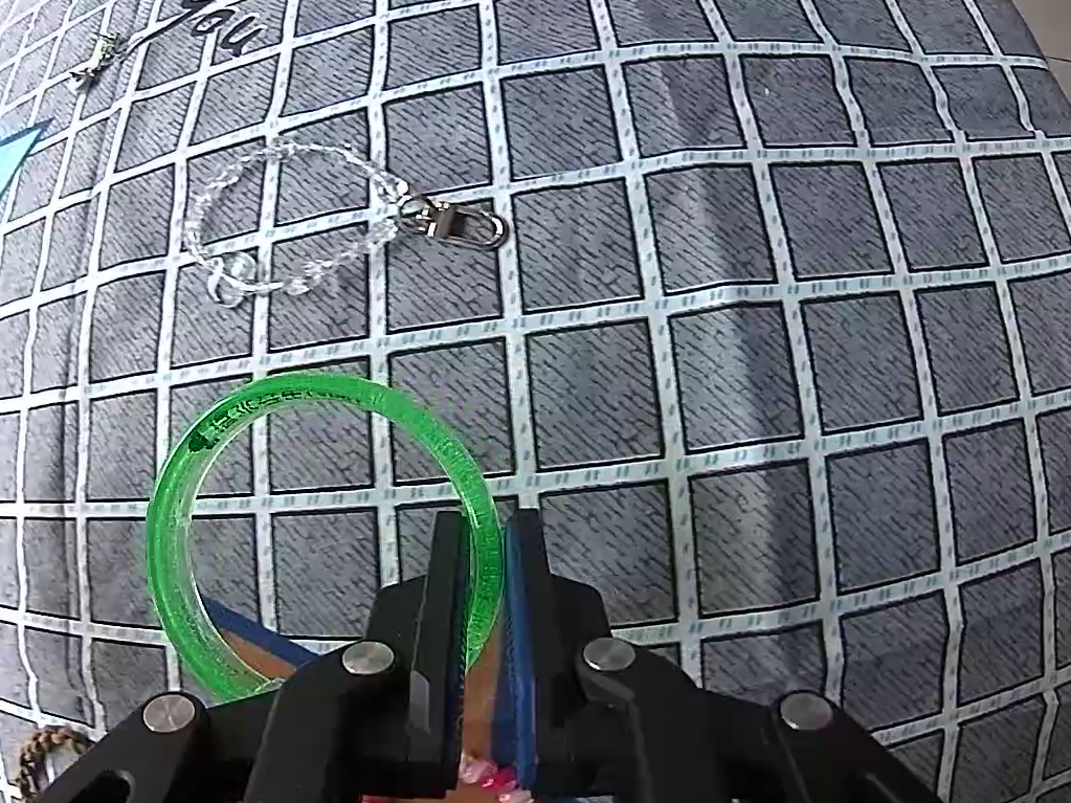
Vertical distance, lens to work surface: 170 millimeters
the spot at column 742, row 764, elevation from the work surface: 100 millimeters
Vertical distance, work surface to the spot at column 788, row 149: 0 millimeters
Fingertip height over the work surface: 39 millimeters
